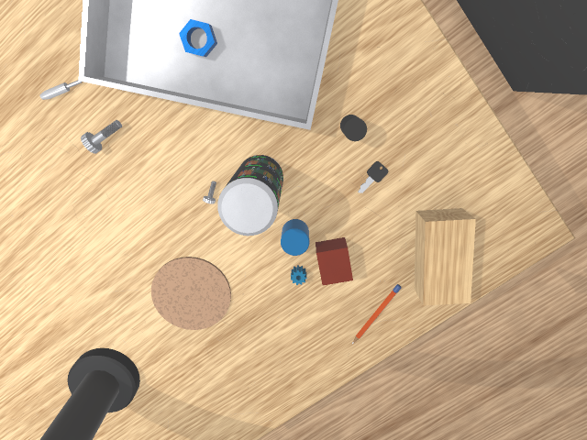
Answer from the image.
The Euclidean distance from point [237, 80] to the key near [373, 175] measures nineteen centimetres.
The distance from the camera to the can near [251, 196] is thirty-eight centimetres.
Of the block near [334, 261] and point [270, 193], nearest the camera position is point [270, 193].
